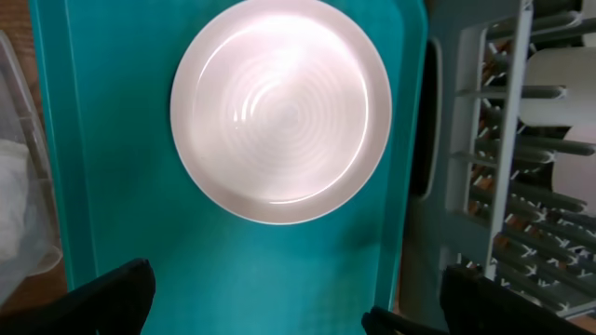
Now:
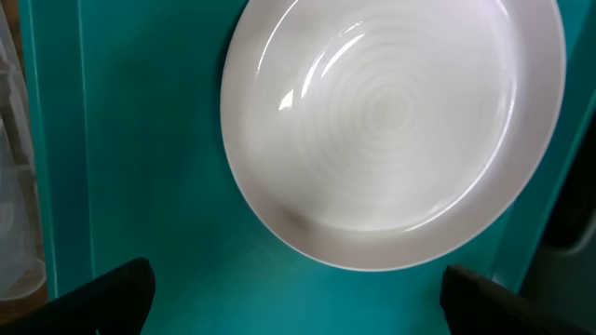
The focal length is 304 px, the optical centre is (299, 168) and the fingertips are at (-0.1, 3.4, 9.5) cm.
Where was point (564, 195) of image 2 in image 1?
[416, 159]
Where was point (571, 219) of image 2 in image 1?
[421, 174]
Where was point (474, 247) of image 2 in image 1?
[369, 204]
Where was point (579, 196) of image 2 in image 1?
[423, 158]
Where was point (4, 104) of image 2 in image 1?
[28, 138]
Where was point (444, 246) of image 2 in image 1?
[345, 197]
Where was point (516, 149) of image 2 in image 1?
[375, 131]
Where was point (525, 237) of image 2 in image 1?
[398, 191]
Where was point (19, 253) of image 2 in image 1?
[41, 241]
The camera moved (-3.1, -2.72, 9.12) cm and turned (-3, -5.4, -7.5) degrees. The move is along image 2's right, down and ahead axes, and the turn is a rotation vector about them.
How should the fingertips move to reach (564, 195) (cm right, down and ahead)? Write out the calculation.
Match in image 1: (416, 159)
Lens distortion: small
Corrected for the turn = (416, 159) rotated by (3, 5.4, 7.5) degrees = (452, 160)
Parallax in x = 452 - 564 = -112 px
Pixels from centre = 452 - 299 = 153 px
Depth = (focal length * move right - pixels from centre * move ahead) / parallax = (304 * (-3.1) - 153 * 9.12) / (-112) = (-942.4 - 1395.36) / (-112) = -2337.76 / (-112) = 20.9 cm
Right of the camera: about 18.5 cm
Down from the camera: about 1.9 cm
From the fingertips = (right, down, depth) - fingertips = (18.5, 1.9, 20.9) - (-0.1, 3.4, 9.5) = (18.6, -1.5, 11.4) cm
Between the fingers? no
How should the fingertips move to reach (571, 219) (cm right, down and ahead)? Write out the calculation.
Match in image 1: (421, 174)
Lens distortion: small
Corrected for the turn = (421, 174) rotated by (3, 5.4, 7.5) degrees = (455, 177)
Parallax in x = 455 - 571 = -116 px
Pixels from centre = 455 - 299 = 156 px
Depth = (focal length * move right - pixels from centre * move ahead) / parallax = (304 * (-3.1) - 156 * 9.12) / (-116) = (-942.4 - 1422.72) / (-116) = -2365.12 / (-116) = 20.4 cm
Right of the camera: about 18.5 cm
Down from the camera: about 3.4 cm
From the fingertips = (right, down, depth) - fingertips = (18.5, 3.4, 20.4) - (-0.1, 3.4, 9.5) = (18.6, 0.0, 10.9) cm
Between the fingers? no
